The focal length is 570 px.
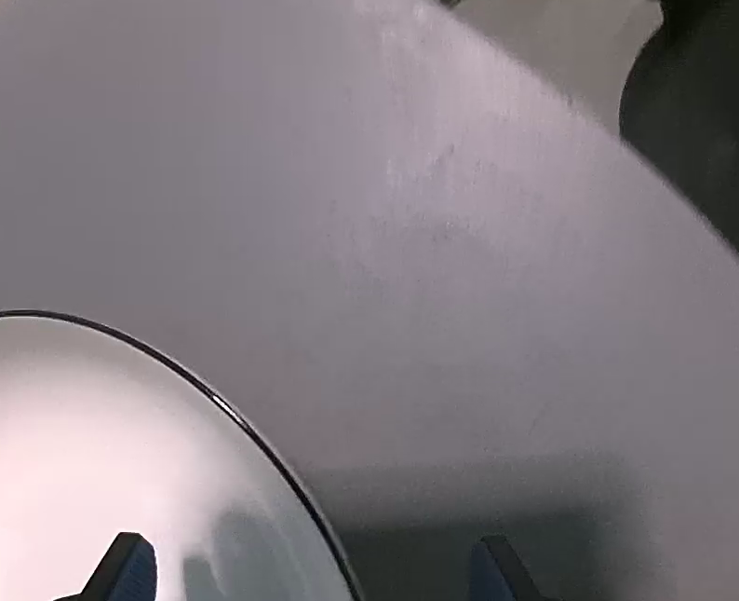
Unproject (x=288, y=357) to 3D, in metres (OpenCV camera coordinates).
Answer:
(-0.019, 0.013, 0.137)

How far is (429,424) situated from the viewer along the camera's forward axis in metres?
0.130

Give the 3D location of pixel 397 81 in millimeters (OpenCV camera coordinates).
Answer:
(8, -55, 138)

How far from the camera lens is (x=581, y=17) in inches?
32.17

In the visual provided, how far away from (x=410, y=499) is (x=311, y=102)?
10.1 cm

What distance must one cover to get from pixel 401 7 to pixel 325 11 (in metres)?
0.020

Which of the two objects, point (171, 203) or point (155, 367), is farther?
point (171, 203)

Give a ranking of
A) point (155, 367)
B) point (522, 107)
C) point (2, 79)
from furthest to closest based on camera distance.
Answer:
point (2, 79), point (522, 107), point (155, 367)

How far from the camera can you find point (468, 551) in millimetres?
127

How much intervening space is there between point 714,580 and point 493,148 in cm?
12.1

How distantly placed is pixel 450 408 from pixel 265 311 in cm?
5.0

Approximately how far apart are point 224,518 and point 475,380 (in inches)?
2.78

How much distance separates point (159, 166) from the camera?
14.5 cm

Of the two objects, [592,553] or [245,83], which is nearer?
[592,553]

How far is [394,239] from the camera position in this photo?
0.135 metres

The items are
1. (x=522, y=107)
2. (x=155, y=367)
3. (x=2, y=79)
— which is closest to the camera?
(x=155, y=367)

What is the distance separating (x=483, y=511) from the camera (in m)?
0.127

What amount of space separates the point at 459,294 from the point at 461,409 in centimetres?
2.6

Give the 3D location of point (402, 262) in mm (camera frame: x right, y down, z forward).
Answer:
(8, -9, 134)

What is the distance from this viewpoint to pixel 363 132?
0.452 feet

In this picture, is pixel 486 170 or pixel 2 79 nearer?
pixel 486 170

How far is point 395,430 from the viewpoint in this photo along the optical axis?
13.1cm

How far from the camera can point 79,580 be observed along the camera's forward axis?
0.446 ft
